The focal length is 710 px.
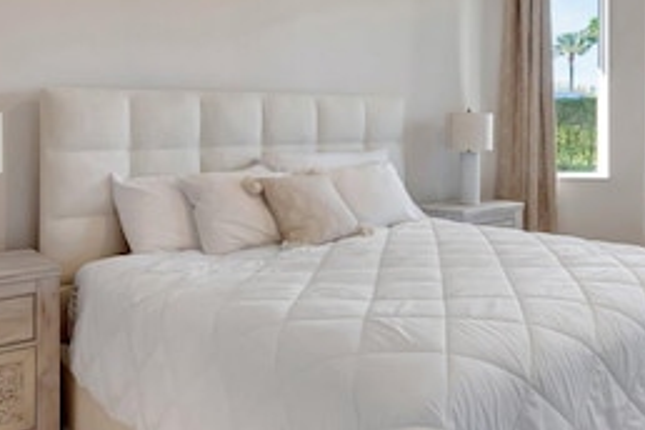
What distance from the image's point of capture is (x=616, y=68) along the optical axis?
4443 millimetres

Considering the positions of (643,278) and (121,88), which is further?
(121,88)

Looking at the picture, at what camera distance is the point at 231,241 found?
2.85m

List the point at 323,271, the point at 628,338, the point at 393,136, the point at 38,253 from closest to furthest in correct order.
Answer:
the point at 628,338, the point at 323,271, the point at 38,253, the point at 393,136

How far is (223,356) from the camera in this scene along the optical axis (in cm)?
189

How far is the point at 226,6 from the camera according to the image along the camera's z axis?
11.4ft

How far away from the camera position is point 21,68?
2.97m

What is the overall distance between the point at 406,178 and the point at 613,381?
8.50ft

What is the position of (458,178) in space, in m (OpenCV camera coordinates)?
(0.90, -0.25, 4.53)

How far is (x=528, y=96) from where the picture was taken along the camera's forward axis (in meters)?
4.42

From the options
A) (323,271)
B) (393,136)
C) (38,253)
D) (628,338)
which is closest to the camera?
(628,338)

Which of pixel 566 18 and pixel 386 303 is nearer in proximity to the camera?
pixel 386 303

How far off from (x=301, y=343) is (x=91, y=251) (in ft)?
5.07

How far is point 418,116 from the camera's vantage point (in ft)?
14.3

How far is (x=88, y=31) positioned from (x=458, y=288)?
198 cm

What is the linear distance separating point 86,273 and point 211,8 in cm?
144

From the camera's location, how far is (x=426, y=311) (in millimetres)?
1894

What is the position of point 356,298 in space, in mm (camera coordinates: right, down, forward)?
(108, 228, 2061)

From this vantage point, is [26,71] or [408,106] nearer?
[26,71]

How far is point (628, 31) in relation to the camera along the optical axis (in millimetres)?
4369

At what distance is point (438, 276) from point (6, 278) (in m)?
1.44

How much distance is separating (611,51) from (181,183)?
3.01 meters

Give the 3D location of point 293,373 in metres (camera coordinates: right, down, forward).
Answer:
(-0.05, 0.35, 1.68)
